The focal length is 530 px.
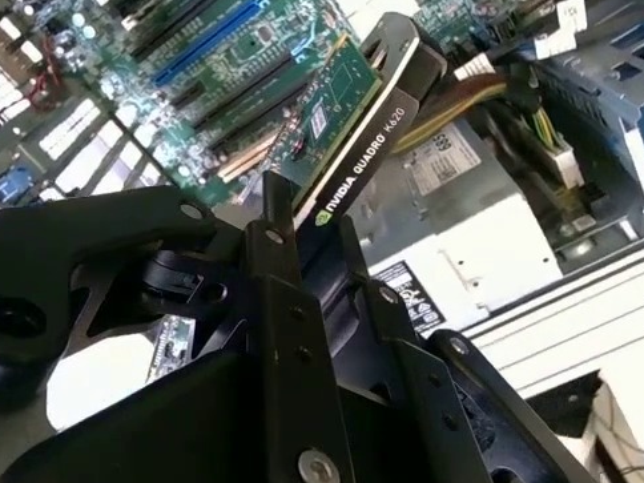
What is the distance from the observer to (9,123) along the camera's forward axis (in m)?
0.294

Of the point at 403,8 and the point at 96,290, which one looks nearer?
the point at 96,290

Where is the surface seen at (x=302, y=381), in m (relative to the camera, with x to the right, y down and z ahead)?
(-0.003, 0.020, 0.076)

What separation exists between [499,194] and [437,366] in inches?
7.28

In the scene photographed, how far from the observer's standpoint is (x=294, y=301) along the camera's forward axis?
9.3 centimetres

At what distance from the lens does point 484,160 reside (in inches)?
11.47

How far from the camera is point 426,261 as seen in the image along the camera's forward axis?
27.5cm

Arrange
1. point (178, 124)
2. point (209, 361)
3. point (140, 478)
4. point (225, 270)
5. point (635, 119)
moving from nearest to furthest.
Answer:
point (140, 478), point (209, 361), point (225, 270), point (635, 119), point (178, 124)

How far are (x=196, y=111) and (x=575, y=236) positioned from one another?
0.842 ft

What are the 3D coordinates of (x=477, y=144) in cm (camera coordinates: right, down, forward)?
(8.8, -5.5, 30.7)

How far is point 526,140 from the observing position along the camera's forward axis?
0.352m

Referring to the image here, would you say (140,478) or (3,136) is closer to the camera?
(140,478)

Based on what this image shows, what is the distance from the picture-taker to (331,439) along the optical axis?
69 mm

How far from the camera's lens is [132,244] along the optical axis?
0.090 metres

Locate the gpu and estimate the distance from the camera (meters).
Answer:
(373,141), 0.131 meters

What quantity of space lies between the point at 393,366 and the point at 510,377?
52.1 cm

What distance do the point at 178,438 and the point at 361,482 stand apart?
0.085ft

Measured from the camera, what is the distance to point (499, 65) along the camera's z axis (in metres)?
0.319
